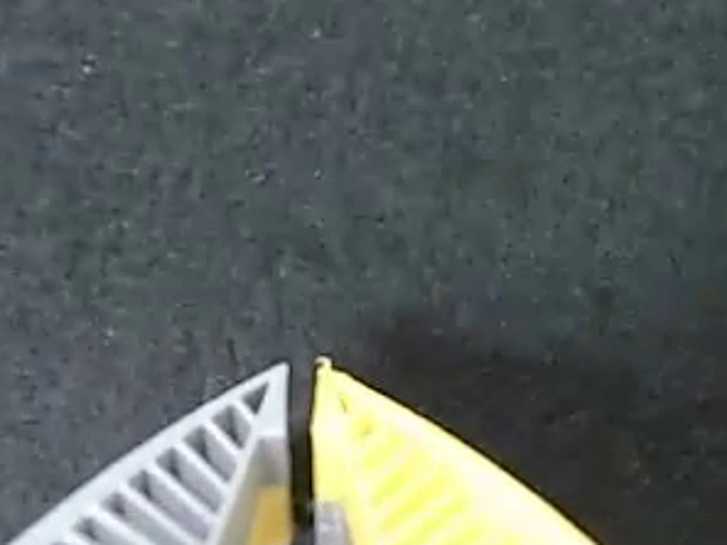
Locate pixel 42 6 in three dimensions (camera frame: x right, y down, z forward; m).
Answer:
(-0.041, -0.034, 0.140)

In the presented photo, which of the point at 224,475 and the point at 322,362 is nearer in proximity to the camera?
the point at 224,475

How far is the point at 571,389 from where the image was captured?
13.6 cm

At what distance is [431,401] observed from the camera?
13.7 centimetres

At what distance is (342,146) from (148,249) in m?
0.03

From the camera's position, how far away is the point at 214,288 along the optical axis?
13.8cm

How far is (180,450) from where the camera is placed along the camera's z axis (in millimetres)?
111

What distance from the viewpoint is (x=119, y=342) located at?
0.455 ft

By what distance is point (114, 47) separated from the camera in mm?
140

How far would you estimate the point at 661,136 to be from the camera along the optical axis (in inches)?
5.36

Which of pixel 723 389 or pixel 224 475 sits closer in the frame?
pixel 224 475

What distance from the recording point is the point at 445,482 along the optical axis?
0.350ft

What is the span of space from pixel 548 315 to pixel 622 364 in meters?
0.01

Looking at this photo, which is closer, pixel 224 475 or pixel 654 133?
pixel 224 475

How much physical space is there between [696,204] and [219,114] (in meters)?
0.06

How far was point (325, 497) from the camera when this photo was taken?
4.51 inches

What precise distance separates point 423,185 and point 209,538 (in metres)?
0.06

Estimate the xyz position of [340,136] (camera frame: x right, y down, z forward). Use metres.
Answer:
(-0.003, -0.017, 0.138)

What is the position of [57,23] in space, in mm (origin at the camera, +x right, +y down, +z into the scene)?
(-39, -32, 140)

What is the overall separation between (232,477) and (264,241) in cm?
3.8

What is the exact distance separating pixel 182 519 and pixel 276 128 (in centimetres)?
5.3
